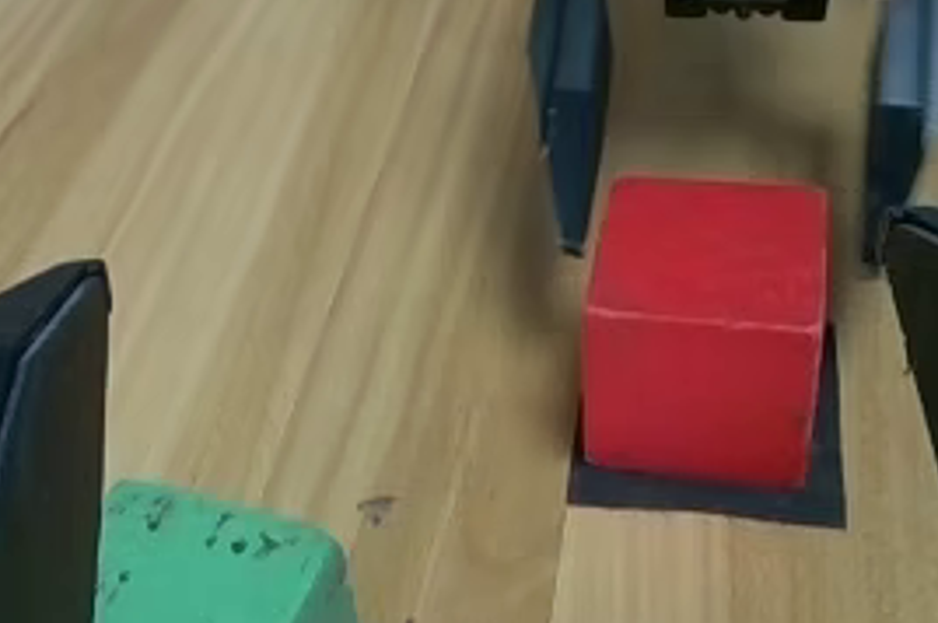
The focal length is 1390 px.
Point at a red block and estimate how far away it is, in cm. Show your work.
Location: (705, 299)
Endpoints: (691, 478), (715, 185)
Apparent span = √((715 - 691)² + (478 - 185)²) = 294 px
Actual span ≈ 5.5 cm
Distance = focal length × actual span / apparent span = 1390 × 5.5 / 294 = 26.0 cm
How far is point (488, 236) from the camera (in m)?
0.325
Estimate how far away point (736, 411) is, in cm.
24.7
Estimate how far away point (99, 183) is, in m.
0.362
